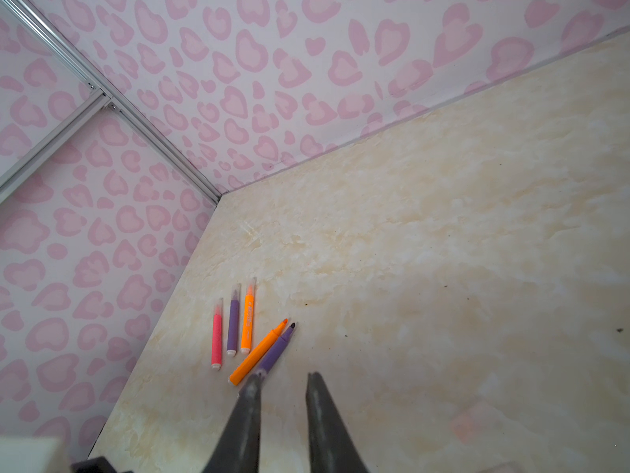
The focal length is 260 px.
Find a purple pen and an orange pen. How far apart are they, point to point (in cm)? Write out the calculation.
Purple pen: at (232, 339), depth ≈ 44.3 cm
Orange pen: at (272, 337), depth ≈ 39.6 cm
Difference in the image plane ≈ 7.0 cm
Depth difference = 44.3 − 39.6 = 4.7 cm
Straight-line distance = √(difference in the image plane² + depth difference²) = √(7.0² + 4.7²) = 8.4 cm
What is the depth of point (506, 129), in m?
0.362
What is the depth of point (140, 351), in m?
0.706
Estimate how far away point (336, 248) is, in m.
0.431
